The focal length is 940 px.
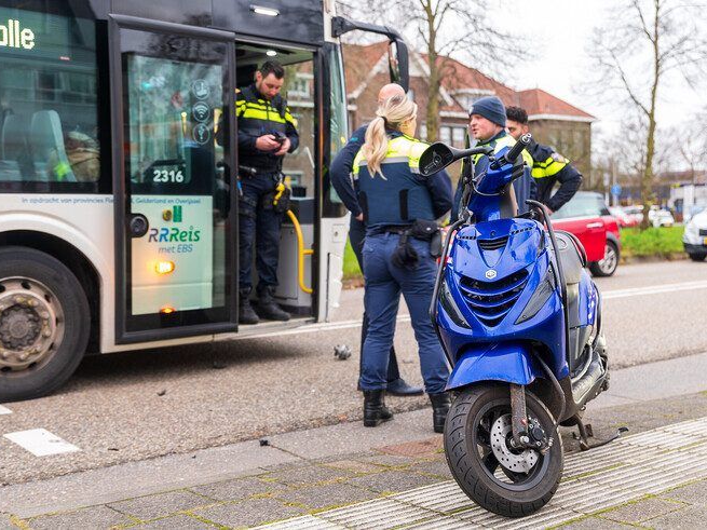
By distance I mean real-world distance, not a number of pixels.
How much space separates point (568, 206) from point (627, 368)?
919 cm

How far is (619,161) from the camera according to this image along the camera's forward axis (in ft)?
212

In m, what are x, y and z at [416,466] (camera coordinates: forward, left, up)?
(4.42, -0.29, -0.95)

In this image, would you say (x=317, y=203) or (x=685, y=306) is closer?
(x=317, y=203)

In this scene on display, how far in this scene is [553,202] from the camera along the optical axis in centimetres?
636

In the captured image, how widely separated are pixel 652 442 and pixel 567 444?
0.42 meters

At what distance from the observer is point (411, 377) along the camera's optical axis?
23.3ft

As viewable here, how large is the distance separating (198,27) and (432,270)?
9.21 ft

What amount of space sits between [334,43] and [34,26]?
8.72 feet

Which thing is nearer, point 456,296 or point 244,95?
point 456,296

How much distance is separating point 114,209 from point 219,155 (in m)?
0.97

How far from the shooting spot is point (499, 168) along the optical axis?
13.4ft

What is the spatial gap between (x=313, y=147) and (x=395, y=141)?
9.37ft

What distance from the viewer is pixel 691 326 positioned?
9.81 meters

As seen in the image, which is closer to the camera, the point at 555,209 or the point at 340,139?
the point at 555,209

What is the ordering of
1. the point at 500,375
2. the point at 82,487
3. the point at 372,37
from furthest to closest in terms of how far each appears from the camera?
the point at 372,37 → the point at 82,487 → the point at 500,375

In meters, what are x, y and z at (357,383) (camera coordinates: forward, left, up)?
(6.65, -0.03, -0.84)

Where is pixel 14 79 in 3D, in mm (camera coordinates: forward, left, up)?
(6135, 2203, 1207)

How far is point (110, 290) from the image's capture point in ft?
21.6

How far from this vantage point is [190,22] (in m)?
6.92

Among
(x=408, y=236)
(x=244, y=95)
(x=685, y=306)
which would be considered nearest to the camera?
(x=408, y=236)

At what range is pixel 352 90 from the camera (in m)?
40.1

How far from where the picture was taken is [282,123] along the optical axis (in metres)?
7.86
